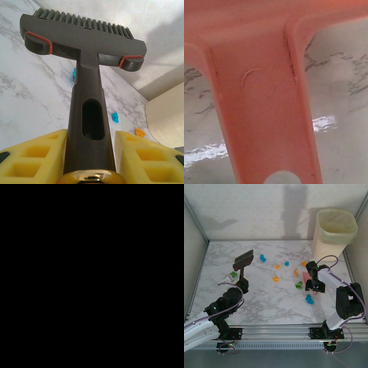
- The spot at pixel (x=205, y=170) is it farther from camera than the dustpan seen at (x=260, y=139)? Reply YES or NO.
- YES.
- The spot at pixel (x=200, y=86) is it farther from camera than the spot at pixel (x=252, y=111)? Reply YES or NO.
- YES.
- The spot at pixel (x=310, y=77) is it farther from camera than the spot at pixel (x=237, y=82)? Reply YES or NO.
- YES.
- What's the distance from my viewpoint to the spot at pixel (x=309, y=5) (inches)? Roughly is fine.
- 4 inches.
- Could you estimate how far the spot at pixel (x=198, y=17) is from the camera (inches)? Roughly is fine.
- 4 inches.
